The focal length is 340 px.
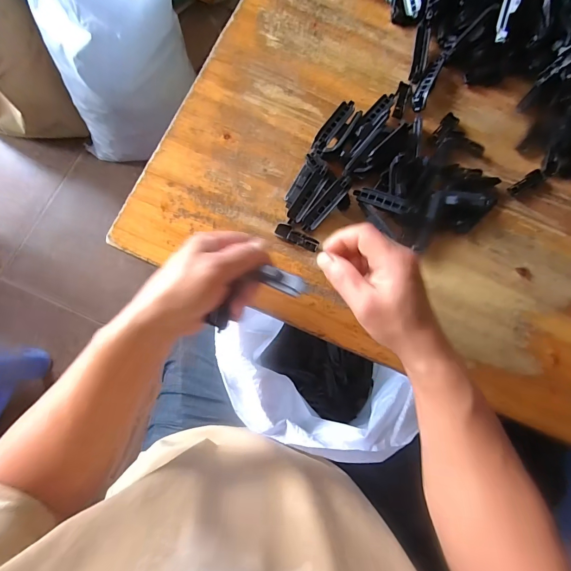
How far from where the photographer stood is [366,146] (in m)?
0.398

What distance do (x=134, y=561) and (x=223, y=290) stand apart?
19.0cm

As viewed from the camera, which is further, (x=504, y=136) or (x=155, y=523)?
(x=504, y=136)

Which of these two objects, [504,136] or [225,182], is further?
[504,136]

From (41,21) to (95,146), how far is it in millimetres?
457

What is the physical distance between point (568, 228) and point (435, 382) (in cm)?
31.2

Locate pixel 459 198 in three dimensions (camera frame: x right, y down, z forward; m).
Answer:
(0.202, -0.102, 0.398)

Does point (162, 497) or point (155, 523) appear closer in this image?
point (155, 523)

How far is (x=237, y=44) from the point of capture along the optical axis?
1.420 ft

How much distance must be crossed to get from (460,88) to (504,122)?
73 mm

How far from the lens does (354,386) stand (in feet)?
2.289

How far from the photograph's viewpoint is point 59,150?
118.5cm

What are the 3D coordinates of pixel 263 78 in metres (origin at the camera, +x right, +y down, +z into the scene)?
(-0.028, -0.260, 0.430)

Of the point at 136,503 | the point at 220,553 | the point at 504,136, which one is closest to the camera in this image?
the point at 220,553

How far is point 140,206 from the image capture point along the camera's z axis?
1.251ft

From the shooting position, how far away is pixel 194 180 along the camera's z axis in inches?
15.56

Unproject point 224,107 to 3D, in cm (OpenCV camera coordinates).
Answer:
(-7.4, -21.6, 41.5)

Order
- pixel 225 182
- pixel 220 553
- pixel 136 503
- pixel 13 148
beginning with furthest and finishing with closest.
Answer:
pixel 13 148, pixel 225 182, pixel 136 503, pixel 220 553

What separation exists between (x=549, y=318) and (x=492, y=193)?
16.4cm

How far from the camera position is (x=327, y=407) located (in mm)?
680

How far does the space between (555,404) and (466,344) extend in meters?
0.108

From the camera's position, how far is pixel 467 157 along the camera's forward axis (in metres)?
0.437

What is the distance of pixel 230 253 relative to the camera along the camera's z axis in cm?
29.3
